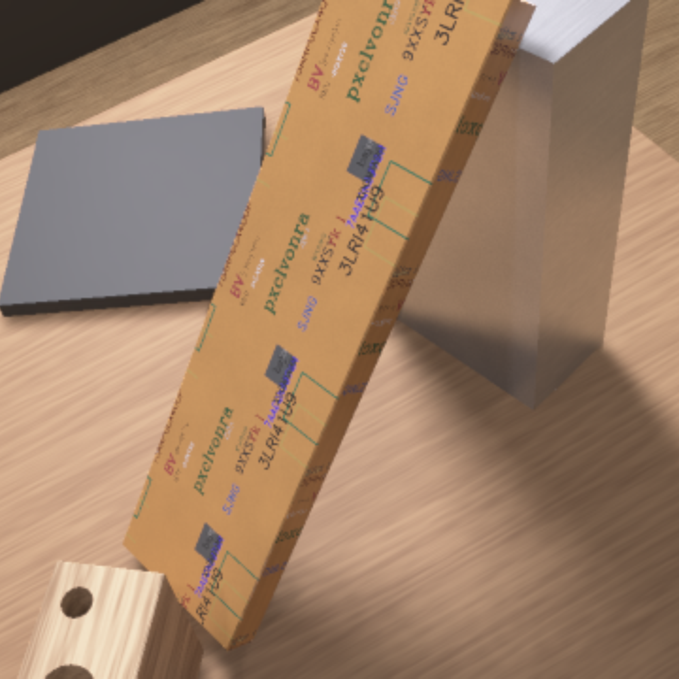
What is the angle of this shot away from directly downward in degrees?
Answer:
38°
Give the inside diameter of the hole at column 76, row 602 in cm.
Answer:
1.0 centimetres
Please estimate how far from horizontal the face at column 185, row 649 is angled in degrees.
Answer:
90°
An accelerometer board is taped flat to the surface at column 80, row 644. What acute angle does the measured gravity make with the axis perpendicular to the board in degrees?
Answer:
0°
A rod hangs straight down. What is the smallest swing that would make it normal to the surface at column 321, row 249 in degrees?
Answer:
50°
